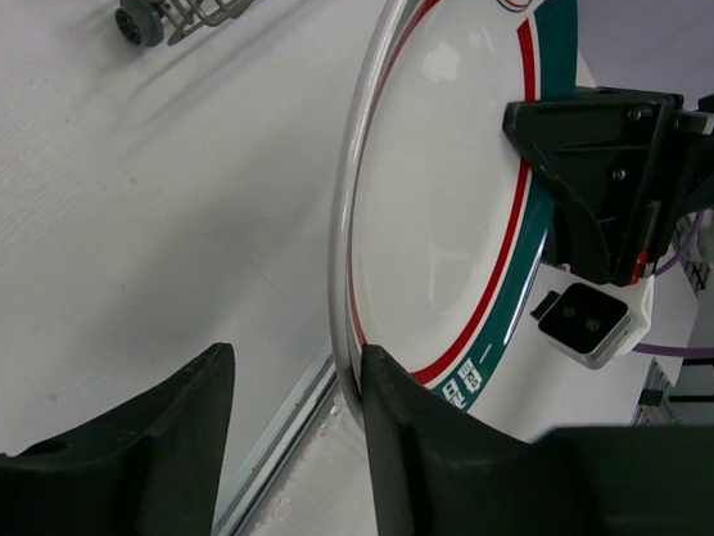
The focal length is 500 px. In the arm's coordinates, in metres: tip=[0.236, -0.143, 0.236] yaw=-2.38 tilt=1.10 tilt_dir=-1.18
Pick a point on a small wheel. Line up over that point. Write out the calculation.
Small wheel: pixel (139, 23)
Spot straight below the gripper: (108, 352)
Gap right in the image ≈ 0.003 m
Gap up in the image ≈ 0.221 m
Image right, in the arm's axes = (cos(yaw), sin(yaw)) = (cos(-2.38), sin(-2.38)) = (-0.724, -0.690)
Image up, in the arm's axes = (-sin(yaw), cos(yaw)) = (0.690, -0.724)
Move = gap right × image right + gap up × image up = 0.003 × (-0.724, -0.690) + 0.221 × (0.690, -0.724) = (0.150, -0.162) m
Target = tip + move = (0.236, -0.143) + (0.150, -0.162) = (0.386, -0.305) m
Distance to move = √(0.150² + (-0.162)²) = 0.221 m
Lined up to begin with (within 0.02 m)? 0.221 ≥ 0.02, so no
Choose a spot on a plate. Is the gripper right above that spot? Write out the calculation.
Plate: pixel (442, 220)
Spot straight below the gripper: (108, 352)
Gap right in the image ≈ 0.082 m
Gap up in the image ≈ 0.056 m
Image right, in the arm's axes = (cos(yaw), sin(yaw)) = (cos(-2.38), sin(-2.38)) = (-0.724, -0.690)
Image up, in the arm's axes = (-sin(yaw), cos(yaw)) = (0.690, -0.724)
Move = gap right × image right + gap up × image up = 0.082 × (-0.724, -0.690) + 0.056 × (0.690, -0.724) = (-0.021, -0.097) m
Target = tip + move = (0.236, -0.143) + (-0.021, -0.097) = (0.215, -0.240) m
Distance to move = √((-0.021)² + (-0.097)²) = 0.099 m
Lined up (within 0.02 m)? 0.099 ≥ 0.02, so no
